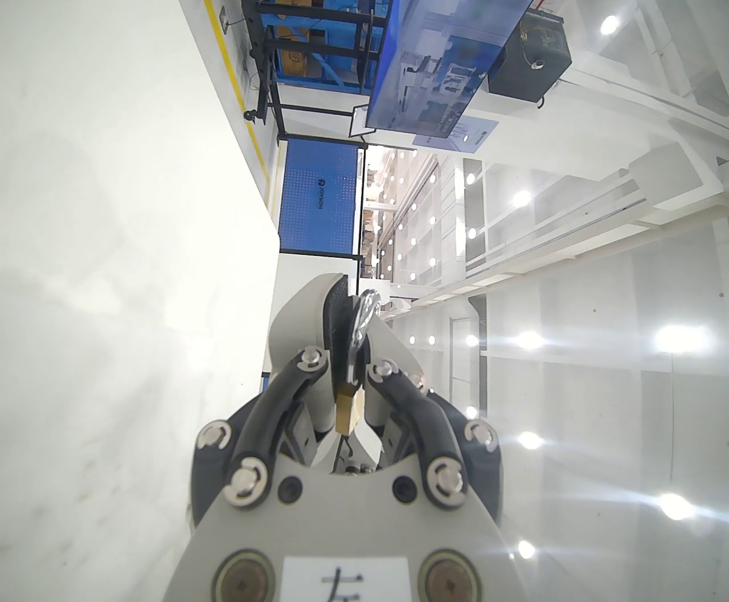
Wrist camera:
camera range to the spot at pixel (x=548, y=20) - 242 cm.
camera-to-spot at pixel (x=562, y=41) distance - 240 cm.
depth of the spot at pixel (x=526, y=261) - 632 cm.
sensor-to-spot at pixel (x=451, y=239) distance - 738 cm.
depth of the spot at pixel (x=507, y=366) - 707 cm.
dist the spot at pixel (x=548, y=20) to the spot at pixel (x=526, y=261) - 482 cm.
distance between the spot at pixel (x=507, y=366) and the spot at pixel (x=124, y=211) - 828 cm.
